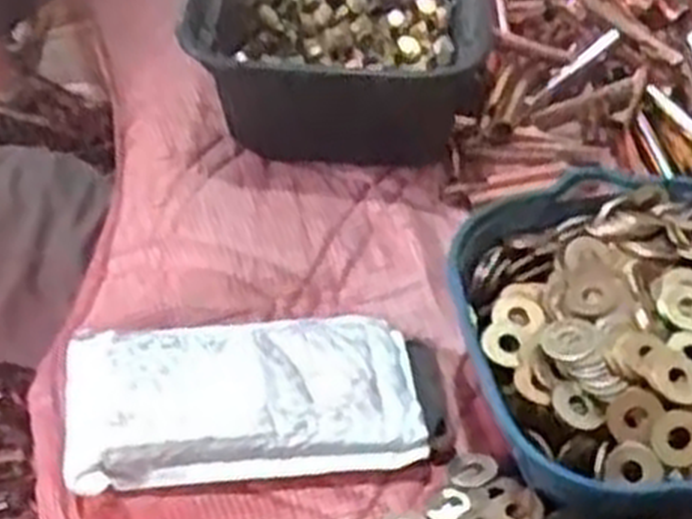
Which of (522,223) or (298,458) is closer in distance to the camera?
(298,458)

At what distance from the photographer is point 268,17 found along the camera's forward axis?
2.435ft

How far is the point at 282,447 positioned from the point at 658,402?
0.173m

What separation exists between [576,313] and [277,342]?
0.152m

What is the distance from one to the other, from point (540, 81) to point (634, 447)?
318 millimetres

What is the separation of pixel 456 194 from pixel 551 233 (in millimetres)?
110

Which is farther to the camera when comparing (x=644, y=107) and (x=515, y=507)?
(x=644, y=107)

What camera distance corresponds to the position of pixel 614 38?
750 mm

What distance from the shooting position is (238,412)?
1.756 ft

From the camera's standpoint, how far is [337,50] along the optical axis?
0.737 metres

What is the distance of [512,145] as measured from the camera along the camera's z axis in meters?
0.701

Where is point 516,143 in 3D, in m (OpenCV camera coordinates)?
(0.104, -0.070, 0.703)

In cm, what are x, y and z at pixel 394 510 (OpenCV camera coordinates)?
(2.2, 11.6, 52.8)

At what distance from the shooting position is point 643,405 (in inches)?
19.40

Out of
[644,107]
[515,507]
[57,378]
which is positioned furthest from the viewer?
[644,107]

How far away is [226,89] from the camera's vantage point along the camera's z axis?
2.166 ft

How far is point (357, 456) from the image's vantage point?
535mm

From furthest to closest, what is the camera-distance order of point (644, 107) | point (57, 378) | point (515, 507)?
point (644, 107) → point (57, 378) → point (515, 507)

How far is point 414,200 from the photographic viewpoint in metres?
0.674

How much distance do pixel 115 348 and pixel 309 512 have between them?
0.399 ft

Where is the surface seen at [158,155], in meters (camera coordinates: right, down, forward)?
(-0.108, -0.060, 0.706)

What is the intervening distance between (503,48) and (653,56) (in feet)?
0.315
